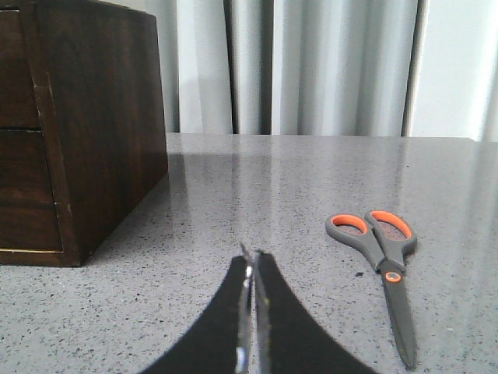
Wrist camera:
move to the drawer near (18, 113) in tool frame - Left 6.4 in, up 0.8 in and forward 6.8 in
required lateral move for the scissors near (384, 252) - Right
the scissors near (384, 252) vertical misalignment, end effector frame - Down 3.8 in
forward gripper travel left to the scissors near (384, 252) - 6.8 in
